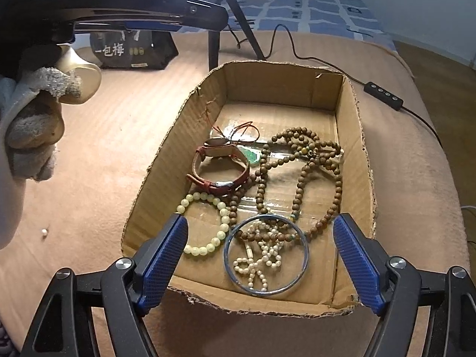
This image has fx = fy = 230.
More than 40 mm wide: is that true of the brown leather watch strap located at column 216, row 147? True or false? true
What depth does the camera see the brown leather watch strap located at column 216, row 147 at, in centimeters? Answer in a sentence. Along the camera's viewing axis, the brown leather watch strap located at column 216, row 147 is 24 cm out.
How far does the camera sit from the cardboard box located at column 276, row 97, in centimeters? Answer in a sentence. The cardboard box located at column 276, row 97 lies at roughly 31 cm from the camera.
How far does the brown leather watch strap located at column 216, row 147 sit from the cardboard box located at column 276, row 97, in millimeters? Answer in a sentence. The real-world distance between the cardboard box located at column 276, row 97 and the brown leather watch strap located at column 216, row 147 is approximately 119 mm.
